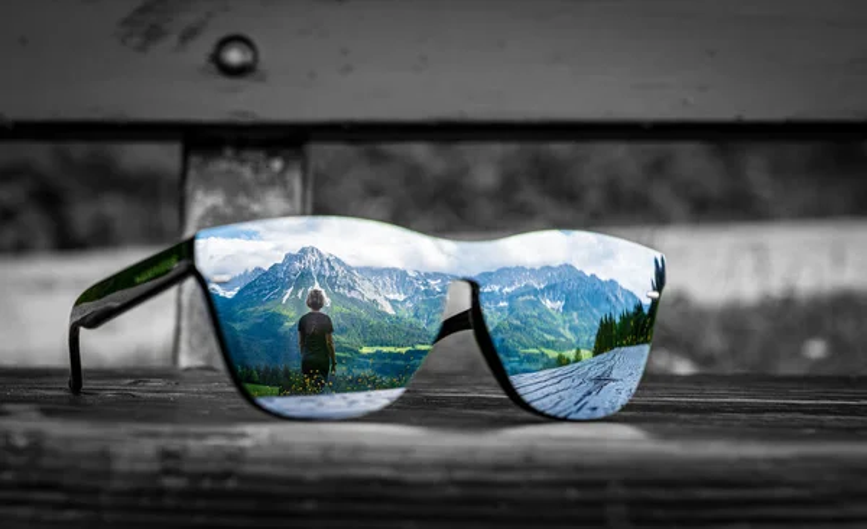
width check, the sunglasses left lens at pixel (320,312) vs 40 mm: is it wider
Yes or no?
yes

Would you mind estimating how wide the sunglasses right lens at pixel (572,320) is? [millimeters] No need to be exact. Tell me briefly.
Best guess: 59 mm.

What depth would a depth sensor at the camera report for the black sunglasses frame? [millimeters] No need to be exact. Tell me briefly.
Close to 278 mm.

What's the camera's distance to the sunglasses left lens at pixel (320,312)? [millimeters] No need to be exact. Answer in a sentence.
I'd estimate 303 mm.

